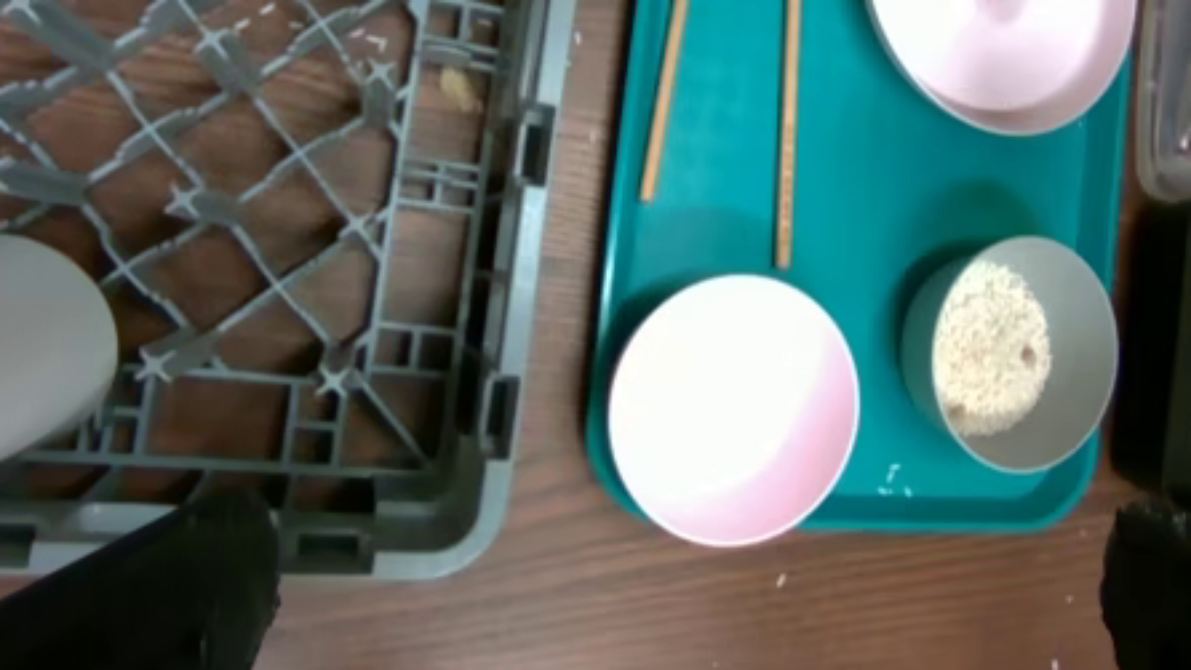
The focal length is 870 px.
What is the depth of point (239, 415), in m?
0.348
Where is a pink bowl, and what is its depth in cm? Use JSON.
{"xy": [735, 372], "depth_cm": 41.4}
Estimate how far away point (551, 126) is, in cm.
30.4
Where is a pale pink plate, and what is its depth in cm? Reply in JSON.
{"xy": [1016, 60], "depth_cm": 49.4}
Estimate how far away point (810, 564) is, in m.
0.449
